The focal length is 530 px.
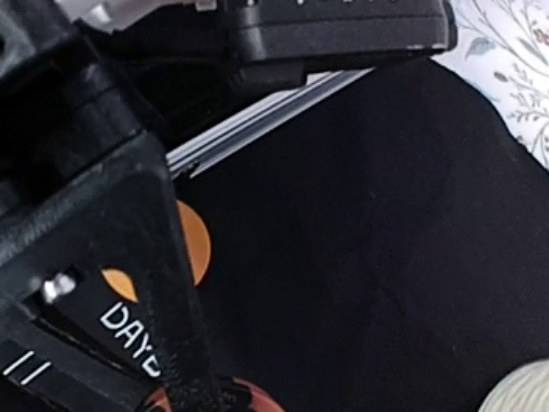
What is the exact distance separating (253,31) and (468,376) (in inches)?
7.74

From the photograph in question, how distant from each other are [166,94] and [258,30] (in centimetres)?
14.8

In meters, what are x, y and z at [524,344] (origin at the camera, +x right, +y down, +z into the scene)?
(0.127, 0.067, 0.241)

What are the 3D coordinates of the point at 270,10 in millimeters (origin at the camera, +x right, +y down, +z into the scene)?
(0, -38, 99)

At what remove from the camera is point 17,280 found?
0.072m

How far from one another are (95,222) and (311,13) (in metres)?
0.059

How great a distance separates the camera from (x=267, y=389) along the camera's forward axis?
0.210 metres

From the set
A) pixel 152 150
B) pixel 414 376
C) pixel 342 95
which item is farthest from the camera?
pixel 342 95

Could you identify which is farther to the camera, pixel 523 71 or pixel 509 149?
pixel 523 71

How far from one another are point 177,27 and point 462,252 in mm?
194

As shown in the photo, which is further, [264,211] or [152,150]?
[264,211]

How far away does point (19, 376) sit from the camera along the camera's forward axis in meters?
0.189

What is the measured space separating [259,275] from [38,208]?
163mm

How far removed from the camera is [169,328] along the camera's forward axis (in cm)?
8.5

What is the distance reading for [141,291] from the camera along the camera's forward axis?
8.2 cm

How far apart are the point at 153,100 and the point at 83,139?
0.538ft

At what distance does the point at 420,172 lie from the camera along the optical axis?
0.876ft

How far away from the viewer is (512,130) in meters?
0.297

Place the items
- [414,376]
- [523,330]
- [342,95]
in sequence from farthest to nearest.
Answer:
[342,95]
[523,330]
[414,376]

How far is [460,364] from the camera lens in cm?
23.1

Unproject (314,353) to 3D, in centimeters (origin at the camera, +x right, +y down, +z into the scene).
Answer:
(1.7, 6.2, 22.0)

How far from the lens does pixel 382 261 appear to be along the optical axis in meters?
0.243

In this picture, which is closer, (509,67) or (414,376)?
(414,376)
